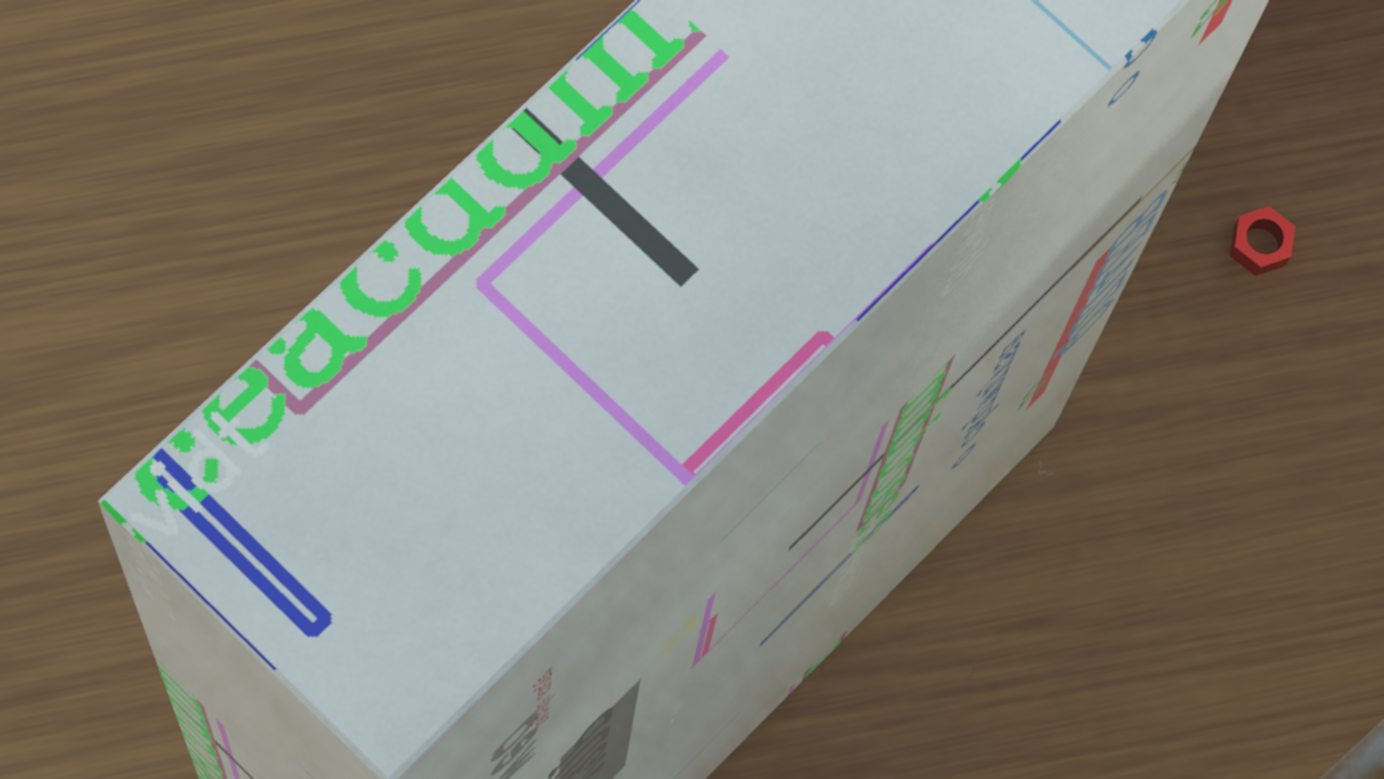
**Question:** How far is the nut near (1269, 224) from where the picture was taken? (Unit: centimeters)
**Answer:** 86.2 centimetres.

**Question:** How far is point (6, 511) from where the picture was taken? (Unit: centimeters)
**Answer:** 83.1 centimetres.

**Question:** How far is point (958, 469) from where the picture was taken? (Unit: centimeters)
**Answer:** 76.3 centimetres.

